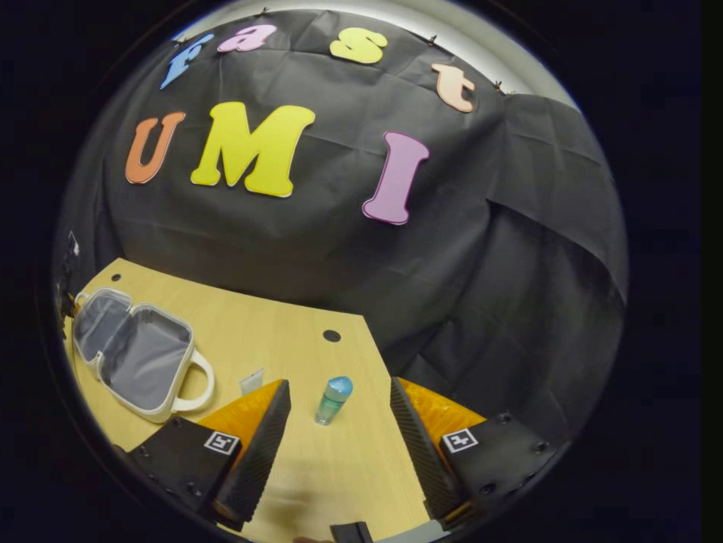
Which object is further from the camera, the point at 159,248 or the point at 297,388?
the point at 159,248

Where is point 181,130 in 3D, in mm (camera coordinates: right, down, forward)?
(-553, -514, 443)

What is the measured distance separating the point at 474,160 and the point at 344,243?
611 mm

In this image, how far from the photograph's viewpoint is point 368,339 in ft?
2.299

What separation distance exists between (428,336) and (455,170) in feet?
2.537

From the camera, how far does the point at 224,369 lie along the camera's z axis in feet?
1.327

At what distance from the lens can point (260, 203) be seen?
599 millimetres

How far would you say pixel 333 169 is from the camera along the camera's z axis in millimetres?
601

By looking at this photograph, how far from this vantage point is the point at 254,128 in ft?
1.664

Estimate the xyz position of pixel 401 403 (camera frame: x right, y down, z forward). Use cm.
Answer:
(2.4, 8.5, 11.4)

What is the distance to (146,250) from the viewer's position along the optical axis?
55.0cm

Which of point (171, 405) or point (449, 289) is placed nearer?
point (171, 405)

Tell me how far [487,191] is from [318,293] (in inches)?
30.55

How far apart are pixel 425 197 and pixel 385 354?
723mm

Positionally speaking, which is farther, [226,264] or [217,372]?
[226,264]

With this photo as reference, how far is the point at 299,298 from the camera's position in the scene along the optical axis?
0.755 metres

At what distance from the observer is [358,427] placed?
385mm
